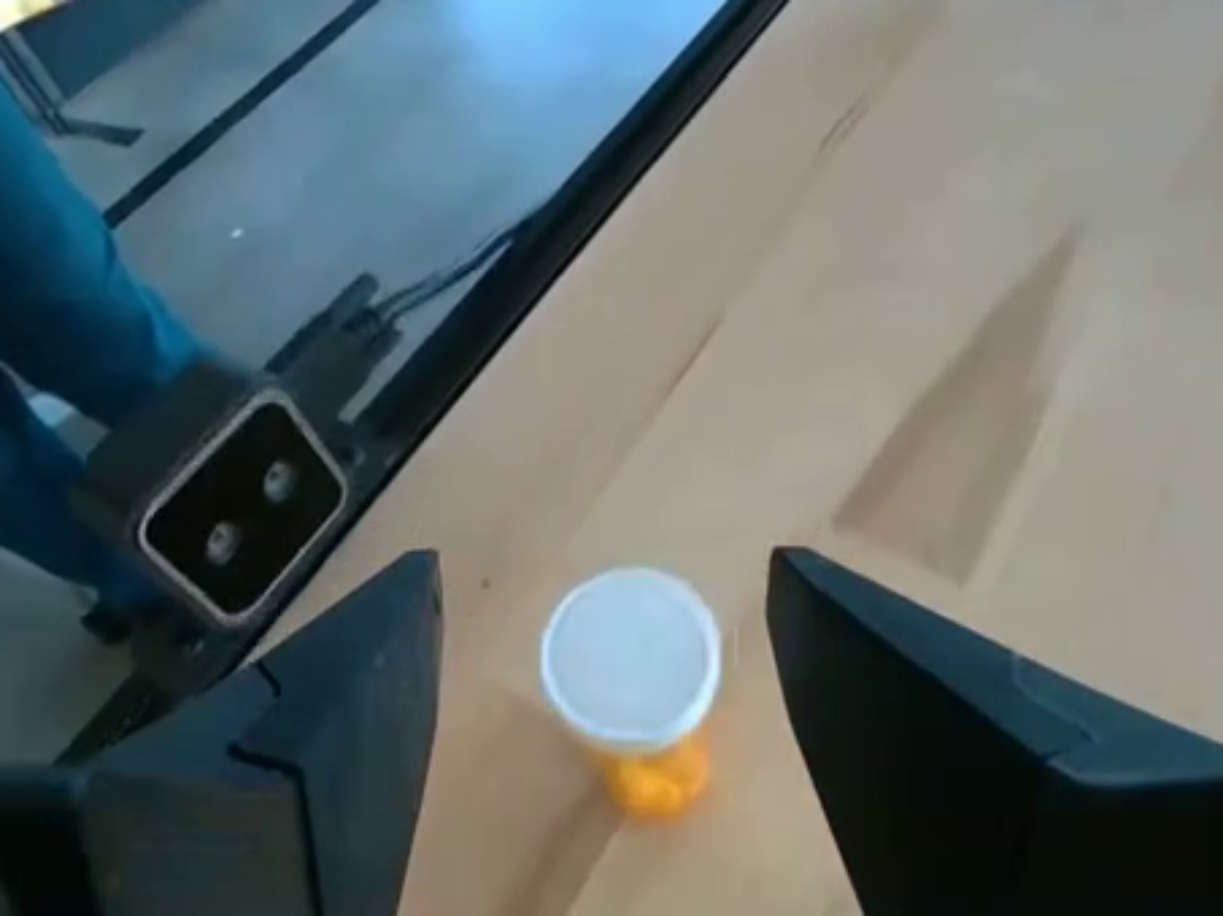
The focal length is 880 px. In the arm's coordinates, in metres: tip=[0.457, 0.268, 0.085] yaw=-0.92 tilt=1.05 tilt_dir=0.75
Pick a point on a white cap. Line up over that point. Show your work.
White cap: at (633, 655)
Spot straight below the gripper: (638, 667)
Error right in the image: about -0.001 m
Error up in the image: about 0.002 m
Image right, in the arm's axes = (cos(yaw), sin(yaw)) = (cos(-0.92), sin(-0.92)) = (0.606, -0.796)
Image up, in the arm's axes = (-sin(yaw), cos(yaw)) = (0.796, 0.606)
Move = error right * image right + error up * image up = -0.001 * (0.606, -0.796) + 0.002 * (0.796, 0.606) = (0.001, 0.002) m
Target = tip + move = (0.457, 0.268) + (0.001, 0.002) = (0.458, 0.270) m
Distance to move = sqrt(0.001^2 + 0.002^2) = 0.002 m
Lined up already (within 0.02 m)? 0.002 < 0.02, so yes
